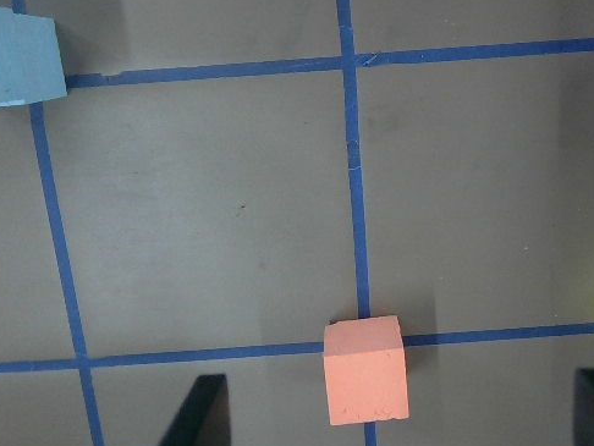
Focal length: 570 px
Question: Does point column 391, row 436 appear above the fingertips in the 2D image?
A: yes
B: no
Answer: B

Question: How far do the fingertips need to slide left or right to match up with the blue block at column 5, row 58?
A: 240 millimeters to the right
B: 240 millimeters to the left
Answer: B

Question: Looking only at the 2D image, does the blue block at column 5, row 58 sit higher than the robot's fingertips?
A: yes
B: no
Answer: A

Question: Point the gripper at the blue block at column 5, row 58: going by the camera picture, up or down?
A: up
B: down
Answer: A

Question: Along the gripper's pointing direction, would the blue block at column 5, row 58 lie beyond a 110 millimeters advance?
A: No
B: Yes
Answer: B

